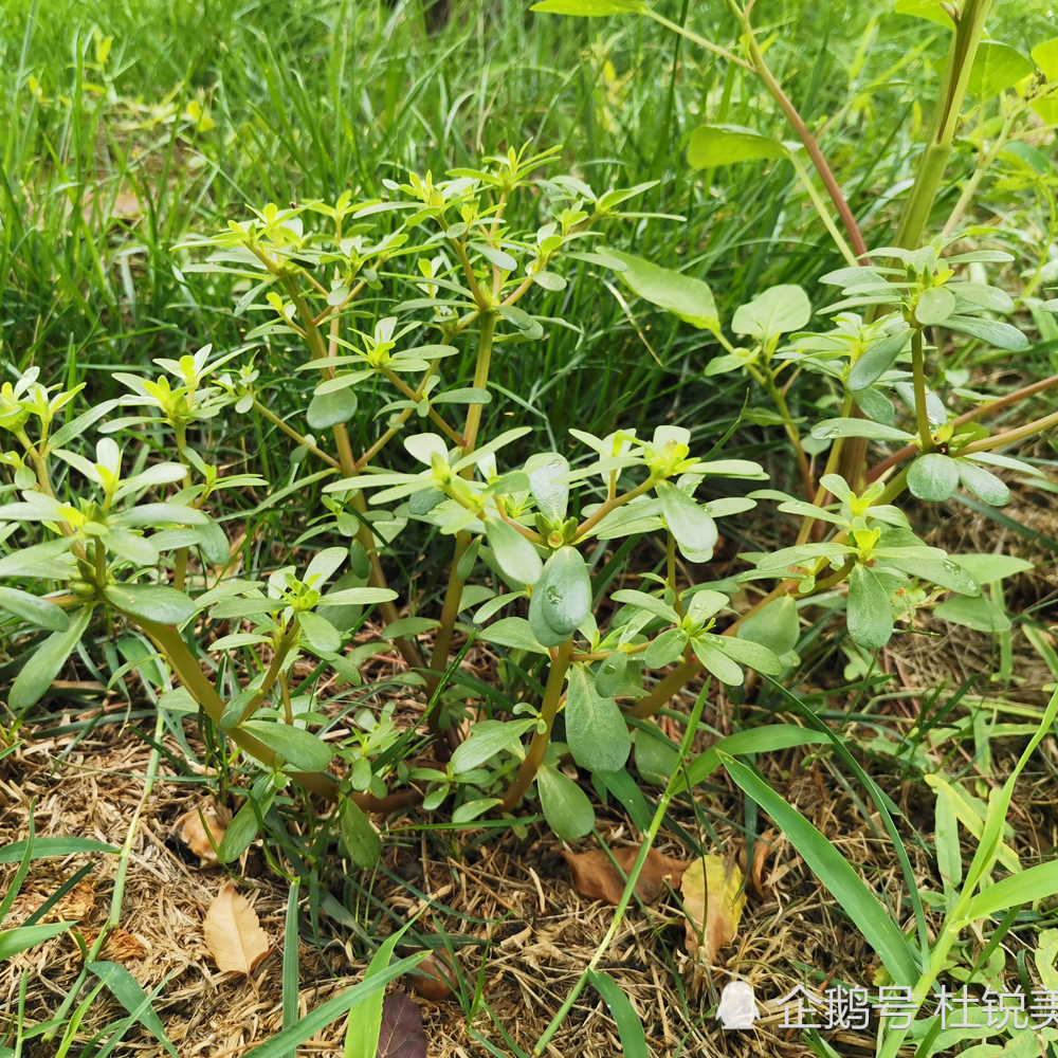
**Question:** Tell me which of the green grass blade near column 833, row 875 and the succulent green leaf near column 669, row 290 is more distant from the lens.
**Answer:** succulent green leaf

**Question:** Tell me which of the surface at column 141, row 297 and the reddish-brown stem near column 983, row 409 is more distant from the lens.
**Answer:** surface at column 141, row 297

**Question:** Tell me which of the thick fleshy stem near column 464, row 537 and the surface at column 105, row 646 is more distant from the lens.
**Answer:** surface at column 105, row 646

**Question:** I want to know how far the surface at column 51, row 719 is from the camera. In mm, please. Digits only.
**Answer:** 311

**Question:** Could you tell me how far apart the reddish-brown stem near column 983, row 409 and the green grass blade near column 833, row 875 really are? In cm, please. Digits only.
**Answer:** 11.2

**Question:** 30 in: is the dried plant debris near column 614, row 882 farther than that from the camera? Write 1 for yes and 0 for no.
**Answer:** 0

